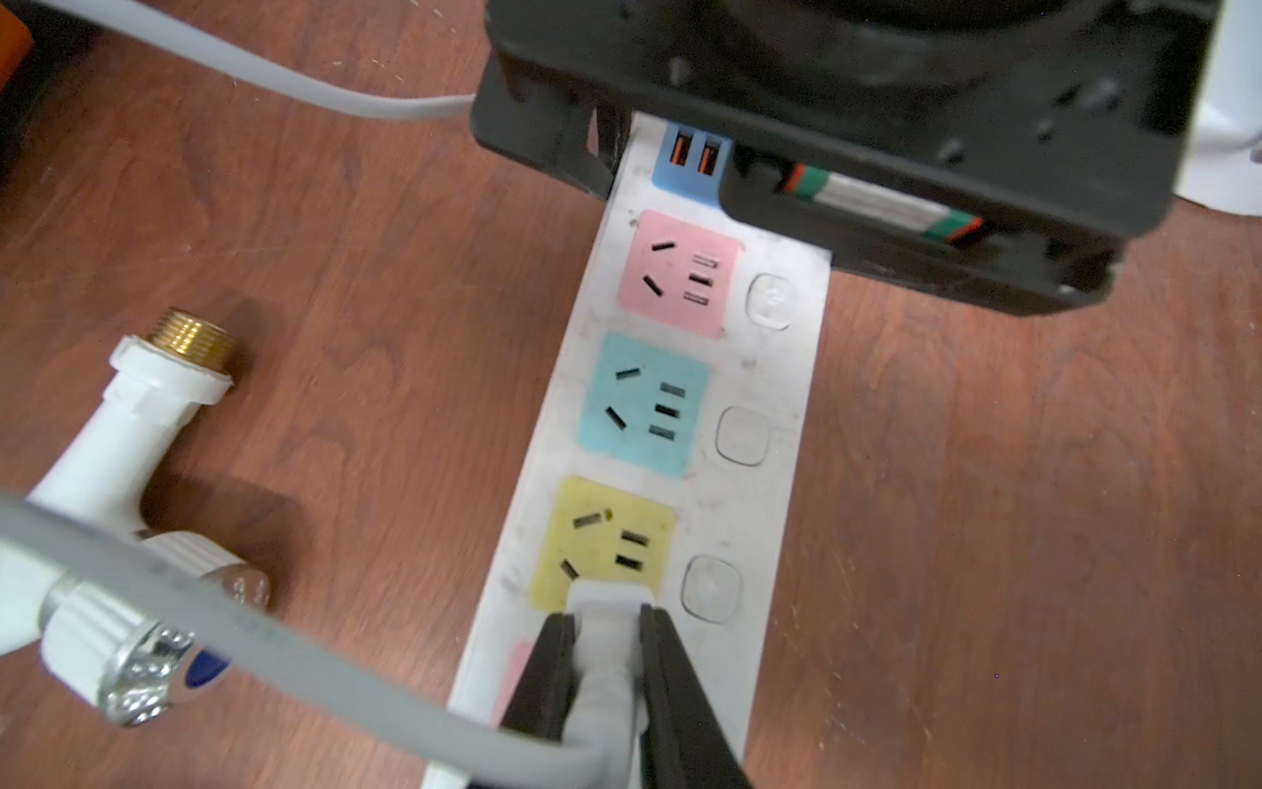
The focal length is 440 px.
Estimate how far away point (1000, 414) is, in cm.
17.4
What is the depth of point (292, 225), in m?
0.162
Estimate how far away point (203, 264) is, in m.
0.156
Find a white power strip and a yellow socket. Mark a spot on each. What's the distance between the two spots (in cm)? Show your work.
White power strip: at (764, 382), depth ≈ 12.6 cm
Yellow socket: at (605, 540), depth ≈ 11.6 cm
Gap in the image plane ≈ 5.9 cm
Depth gap = 12.6 - 11.6 = 1.0 cm
Total distance = sqrt(gap in the image plane^2 + depth gap^2) = sqrt(5.9^2 + 1.0^2) = 6.0 cm
